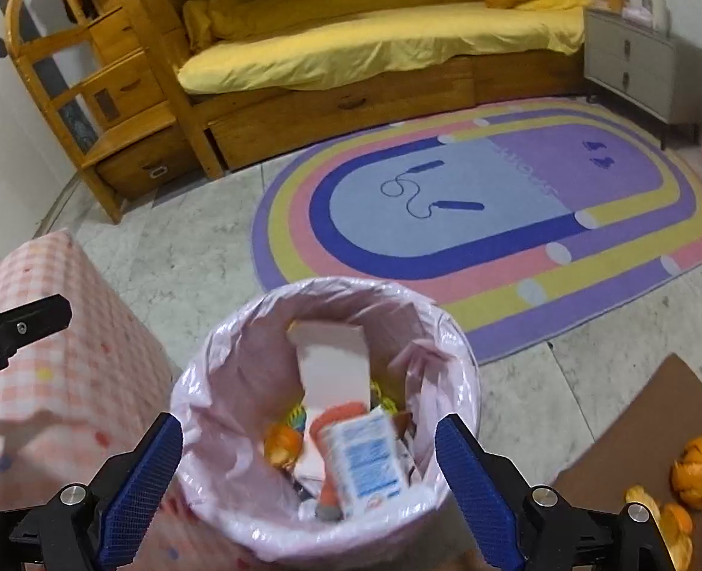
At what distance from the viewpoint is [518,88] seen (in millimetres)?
1182

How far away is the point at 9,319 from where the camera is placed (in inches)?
4.21

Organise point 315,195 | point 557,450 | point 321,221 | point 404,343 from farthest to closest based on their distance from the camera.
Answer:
point 315,195 → point 321,221 → point 557,450 → point 404,343

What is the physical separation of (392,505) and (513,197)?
81.6 cm

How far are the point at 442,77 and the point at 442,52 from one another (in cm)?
9.8

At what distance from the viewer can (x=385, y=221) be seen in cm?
86.1

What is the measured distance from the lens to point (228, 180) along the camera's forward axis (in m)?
1.186

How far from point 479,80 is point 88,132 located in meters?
2.473

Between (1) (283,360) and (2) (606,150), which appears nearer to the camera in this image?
(1) (283,360)

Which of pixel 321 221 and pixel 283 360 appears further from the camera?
pixel 321 221

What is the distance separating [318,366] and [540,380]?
373 millimetres

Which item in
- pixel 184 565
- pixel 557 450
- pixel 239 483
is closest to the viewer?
pixel 184 565

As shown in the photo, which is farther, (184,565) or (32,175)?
(32,175)

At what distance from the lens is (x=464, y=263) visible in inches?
28.78

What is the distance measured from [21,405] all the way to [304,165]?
105.9cm

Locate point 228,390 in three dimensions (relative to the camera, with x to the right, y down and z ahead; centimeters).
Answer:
(-12.4, 10.7, 35.3)

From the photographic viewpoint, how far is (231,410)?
35.1 cm

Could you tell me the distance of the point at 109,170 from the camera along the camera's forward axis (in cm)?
115.7

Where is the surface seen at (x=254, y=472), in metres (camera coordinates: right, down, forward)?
(-0.098, 0.194, 0.343)

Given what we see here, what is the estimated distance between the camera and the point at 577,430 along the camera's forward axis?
0.466 m

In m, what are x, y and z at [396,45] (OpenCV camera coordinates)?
(0.167, -0.767, 1.001)

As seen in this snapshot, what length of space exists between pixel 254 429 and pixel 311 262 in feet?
1.583

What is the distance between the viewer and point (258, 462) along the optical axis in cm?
35.7
